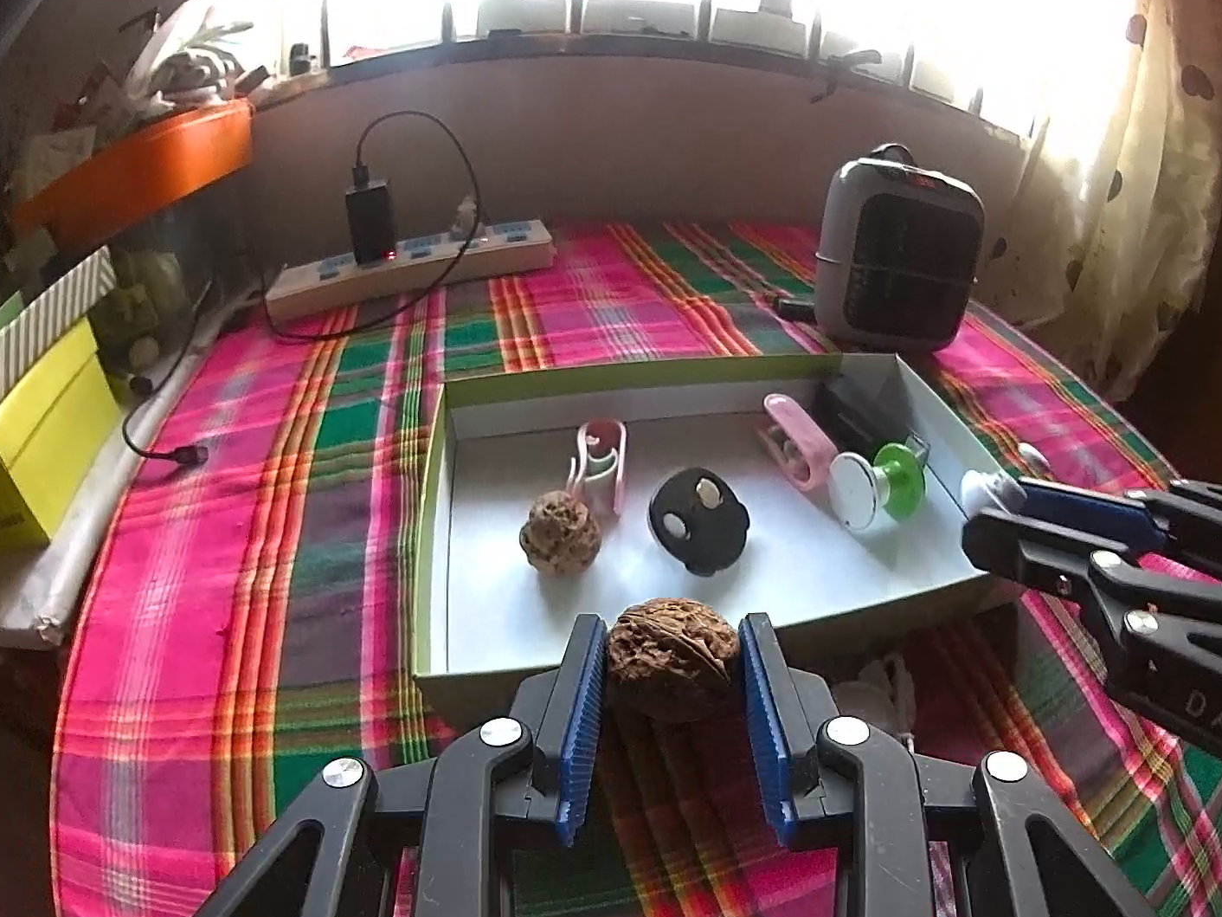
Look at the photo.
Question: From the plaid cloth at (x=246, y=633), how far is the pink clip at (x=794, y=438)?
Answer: 24.8 centimeters

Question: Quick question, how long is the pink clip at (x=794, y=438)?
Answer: 4.6 centimeters

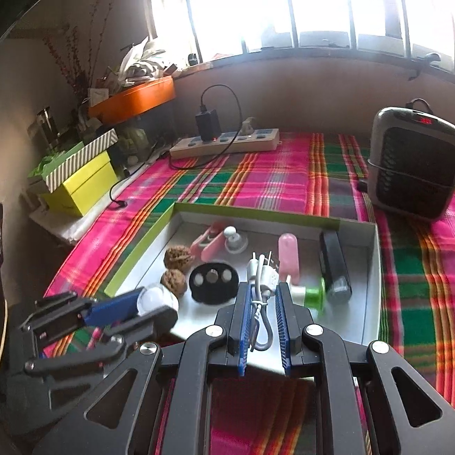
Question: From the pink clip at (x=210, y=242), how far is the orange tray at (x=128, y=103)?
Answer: 45.7 centimeters

